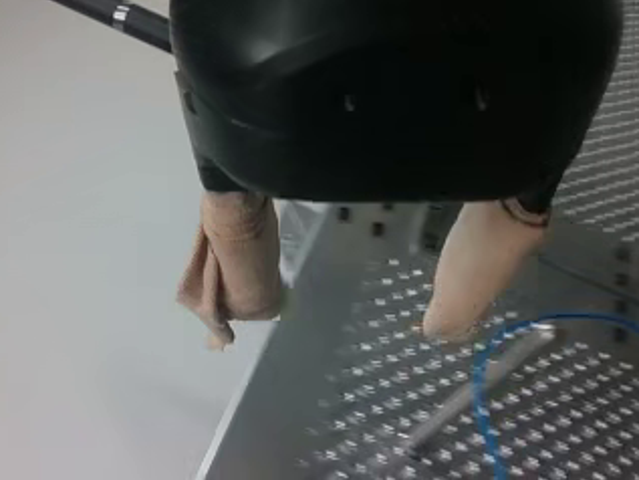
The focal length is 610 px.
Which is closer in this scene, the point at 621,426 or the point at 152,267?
the point at 152,267

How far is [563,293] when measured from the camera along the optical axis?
0.497m

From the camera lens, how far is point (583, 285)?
509mm

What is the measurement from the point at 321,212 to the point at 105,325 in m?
0.183

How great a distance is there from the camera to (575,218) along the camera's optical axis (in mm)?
553

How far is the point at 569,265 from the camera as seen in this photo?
1.701 feet

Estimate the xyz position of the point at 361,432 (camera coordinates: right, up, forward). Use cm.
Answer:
(2.7, -12.1, 38.1)

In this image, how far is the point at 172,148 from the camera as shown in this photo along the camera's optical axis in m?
0.477

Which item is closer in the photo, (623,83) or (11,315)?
(11,315)

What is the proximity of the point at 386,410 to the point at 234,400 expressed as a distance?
0.323 ft

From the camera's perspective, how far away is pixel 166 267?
0.413m

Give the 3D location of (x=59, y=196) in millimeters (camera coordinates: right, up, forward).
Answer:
(-178, 30, 424)

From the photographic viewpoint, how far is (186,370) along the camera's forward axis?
0.375 m

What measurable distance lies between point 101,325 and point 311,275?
0.476ft

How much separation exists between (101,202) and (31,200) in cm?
4.4

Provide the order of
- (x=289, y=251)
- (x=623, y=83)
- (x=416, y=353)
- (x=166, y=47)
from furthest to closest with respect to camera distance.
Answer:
(x=623, y=83)
(x=166, y=47)
(x=289, y=251)
(x=416, y=353)

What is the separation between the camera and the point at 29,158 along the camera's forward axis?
435 mm

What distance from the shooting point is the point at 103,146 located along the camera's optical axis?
1.508ft

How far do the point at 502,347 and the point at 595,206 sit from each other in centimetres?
20.5

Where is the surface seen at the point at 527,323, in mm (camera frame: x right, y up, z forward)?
(160, -64, 469)

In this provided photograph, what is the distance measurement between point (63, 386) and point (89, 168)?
16.5 cm

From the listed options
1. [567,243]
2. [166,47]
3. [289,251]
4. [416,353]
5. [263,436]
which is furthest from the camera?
[166,47]

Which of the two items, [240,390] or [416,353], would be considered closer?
[240,390]
